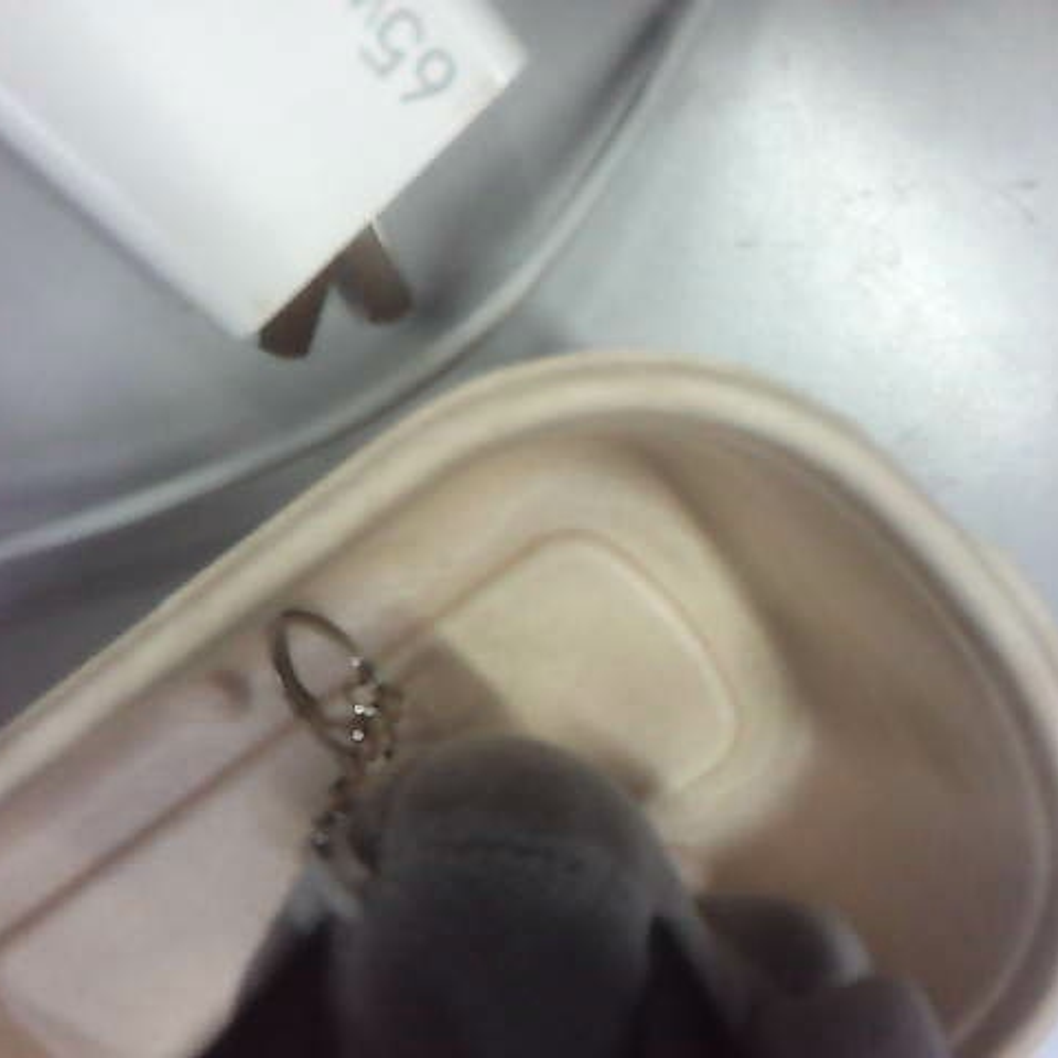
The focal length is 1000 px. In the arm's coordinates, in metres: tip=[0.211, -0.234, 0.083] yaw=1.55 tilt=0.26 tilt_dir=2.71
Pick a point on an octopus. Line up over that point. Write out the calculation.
Octopus: at (532, 904)
Going straight down, the gripper lands at: (495, 932)
Offset right in the image ≈ 0.003 m
Offset up in the image ≈ 0.007 m
Image right, in the arm's axes = (cos(yaw), sin(yaw)) = (cos(1.55), sin(1.55)) = (0.021, 1.000)
Image up, in the arm's axes = (-sin(yaw), cos(yaw)) = (-1.000, 0.021)
Move = offset right * image right + offset up * image up = 0.003 * (0.021, 1.000) + 0.007 * (-1.000, 0.021) = (-0.007, 0.003) m
Target = tip + move = (0.211, -0.234) + (-0.007, 0.003) = (0.204, -0.231) m
Length of the move = sqrt((-0.007)^2 + 0.003^2) = 0.008 m
Lined up before moving (within 0.02 m)? 0.008 < 0.02, so yes
